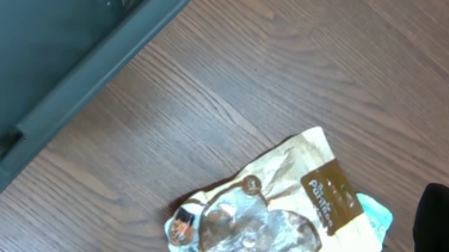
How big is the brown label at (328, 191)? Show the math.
Physical size ≈ 6.9 cm
Endpoints: (317, 170), (347, 224)
Size in the image = √((347 − 317)² + (224 − 170)²) = 62 px
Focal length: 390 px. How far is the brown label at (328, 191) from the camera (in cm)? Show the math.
Depth = focal length × physical size ÷ size in the image = 390 × 6.9 ÷ 62 = 43.4 cm
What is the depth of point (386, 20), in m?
0.50
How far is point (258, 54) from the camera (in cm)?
47.2
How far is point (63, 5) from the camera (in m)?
0.44
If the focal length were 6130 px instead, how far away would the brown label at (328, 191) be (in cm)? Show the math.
Depth = focal length × physical size ÷ size in the image = 6130 × 6.9 ÷ 62 = 682.2 cm
